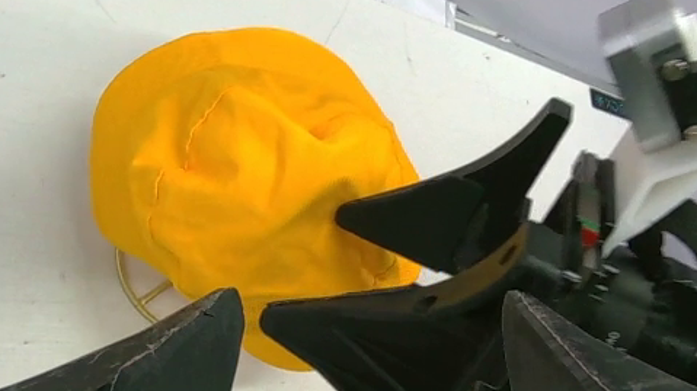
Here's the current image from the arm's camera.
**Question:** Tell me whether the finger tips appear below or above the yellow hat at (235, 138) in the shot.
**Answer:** below

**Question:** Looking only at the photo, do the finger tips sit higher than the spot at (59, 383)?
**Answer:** yes

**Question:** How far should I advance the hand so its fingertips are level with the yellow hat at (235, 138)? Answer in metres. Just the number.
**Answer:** 0.131

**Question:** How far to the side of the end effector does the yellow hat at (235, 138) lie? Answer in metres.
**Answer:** left: 0.071

